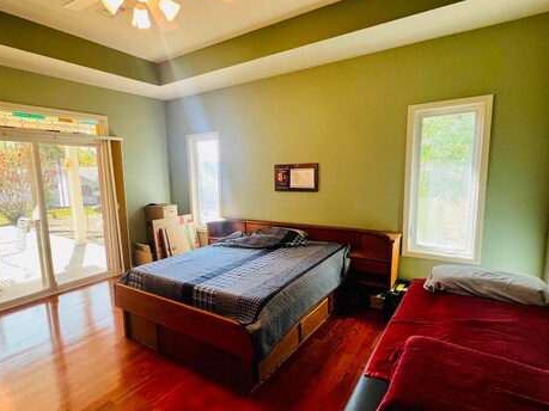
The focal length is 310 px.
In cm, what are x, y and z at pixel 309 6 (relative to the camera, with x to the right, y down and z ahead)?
(28, -177, 288)

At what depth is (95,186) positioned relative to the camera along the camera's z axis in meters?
3.95

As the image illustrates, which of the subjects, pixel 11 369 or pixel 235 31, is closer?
pixel 11 369

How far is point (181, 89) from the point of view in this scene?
13.8ft

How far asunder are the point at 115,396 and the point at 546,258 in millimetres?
3478

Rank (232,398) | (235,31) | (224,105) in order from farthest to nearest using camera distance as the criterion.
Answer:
(224,105), (235,31), (232,398)

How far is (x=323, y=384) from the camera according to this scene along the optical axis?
6.73 feet

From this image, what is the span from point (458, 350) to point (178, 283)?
5.76 feet

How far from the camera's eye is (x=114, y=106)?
4.03 m

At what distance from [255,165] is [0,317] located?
3319 mm

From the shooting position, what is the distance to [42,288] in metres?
3.32

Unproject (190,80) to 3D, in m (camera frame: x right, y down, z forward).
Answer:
(-1.09, -1.57, 3.85)

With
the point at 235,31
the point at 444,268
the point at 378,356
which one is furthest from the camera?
the point at 235,31

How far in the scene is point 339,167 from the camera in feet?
11.8

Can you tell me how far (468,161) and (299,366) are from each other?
238 centimetres

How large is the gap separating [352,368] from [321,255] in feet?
3.46

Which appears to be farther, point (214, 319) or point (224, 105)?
point (224, 105)

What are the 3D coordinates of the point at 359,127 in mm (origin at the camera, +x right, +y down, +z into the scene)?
(875, -831, 3455)

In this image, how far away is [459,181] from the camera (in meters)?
3.11

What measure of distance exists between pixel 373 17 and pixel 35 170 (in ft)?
12.3

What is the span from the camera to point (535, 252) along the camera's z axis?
9.34 ft

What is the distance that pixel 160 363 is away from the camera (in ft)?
7.20

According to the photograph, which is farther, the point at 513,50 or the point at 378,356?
the point at 513,50
